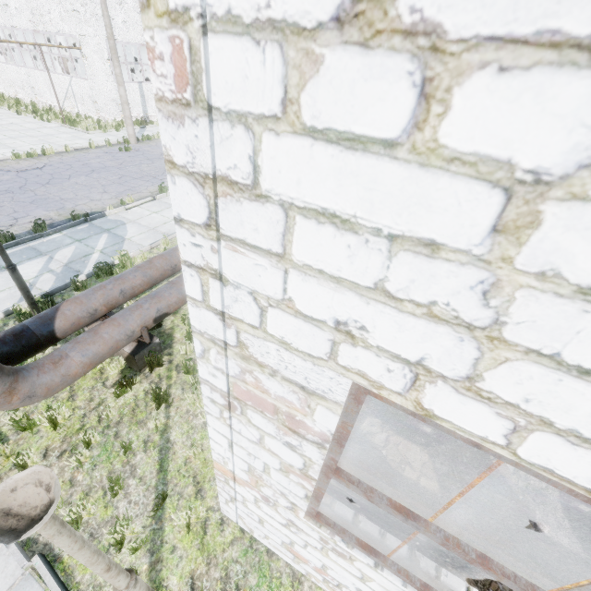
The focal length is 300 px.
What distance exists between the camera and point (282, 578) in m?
3.76

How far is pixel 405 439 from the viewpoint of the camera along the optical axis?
426cm

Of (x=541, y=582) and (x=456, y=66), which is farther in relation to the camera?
(x=541, y=582)

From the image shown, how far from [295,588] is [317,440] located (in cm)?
322

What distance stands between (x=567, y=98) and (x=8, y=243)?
12.2 meters

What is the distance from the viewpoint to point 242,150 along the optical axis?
1.12 m

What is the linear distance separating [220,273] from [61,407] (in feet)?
17.8

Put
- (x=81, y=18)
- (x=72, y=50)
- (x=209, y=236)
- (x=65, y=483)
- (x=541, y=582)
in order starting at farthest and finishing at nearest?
(x=72, y=50)
(x=81, y=18)
(x=65, y=483)
(x=541, y=582)
(x=209, y=236)

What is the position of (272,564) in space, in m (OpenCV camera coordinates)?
(-0.29, 3.51, 3.85)

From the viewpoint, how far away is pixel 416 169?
0.88 meters

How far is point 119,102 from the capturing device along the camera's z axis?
22.8m

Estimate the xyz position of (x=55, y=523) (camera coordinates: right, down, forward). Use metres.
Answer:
(-1.33, 1.27, 1.65)

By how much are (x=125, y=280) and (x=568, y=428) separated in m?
6.87

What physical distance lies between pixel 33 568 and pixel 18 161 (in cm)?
1826

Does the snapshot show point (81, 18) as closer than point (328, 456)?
No

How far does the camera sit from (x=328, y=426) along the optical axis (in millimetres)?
1797

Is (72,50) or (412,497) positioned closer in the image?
(412,497)

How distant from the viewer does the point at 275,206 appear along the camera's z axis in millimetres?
1180

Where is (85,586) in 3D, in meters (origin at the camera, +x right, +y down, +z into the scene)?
(-2.51, 3.48, 3.53)

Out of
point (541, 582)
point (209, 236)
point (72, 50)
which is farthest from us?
point (72, 50)

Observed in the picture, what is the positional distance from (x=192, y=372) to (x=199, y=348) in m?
4.26

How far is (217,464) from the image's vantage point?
322 centimetres

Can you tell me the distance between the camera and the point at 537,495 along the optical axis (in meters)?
4.46
